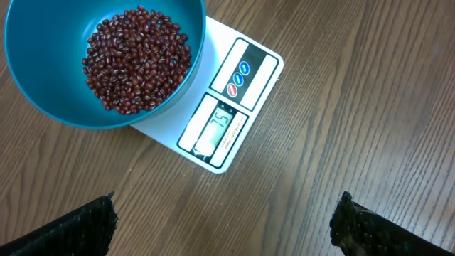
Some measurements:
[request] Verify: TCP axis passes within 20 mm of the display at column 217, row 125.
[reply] No.
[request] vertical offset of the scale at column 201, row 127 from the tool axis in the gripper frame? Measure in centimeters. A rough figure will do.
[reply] down by 4
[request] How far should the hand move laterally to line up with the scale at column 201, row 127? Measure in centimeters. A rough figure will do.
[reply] left by 3
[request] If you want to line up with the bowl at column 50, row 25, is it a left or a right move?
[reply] left
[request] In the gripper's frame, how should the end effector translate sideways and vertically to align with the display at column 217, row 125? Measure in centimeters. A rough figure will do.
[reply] left by 1 and down by 4
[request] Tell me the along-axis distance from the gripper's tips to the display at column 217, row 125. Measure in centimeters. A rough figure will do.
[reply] 16
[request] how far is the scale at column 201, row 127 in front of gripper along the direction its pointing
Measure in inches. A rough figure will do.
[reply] 6
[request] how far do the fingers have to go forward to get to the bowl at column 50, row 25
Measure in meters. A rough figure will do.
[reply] 0.17
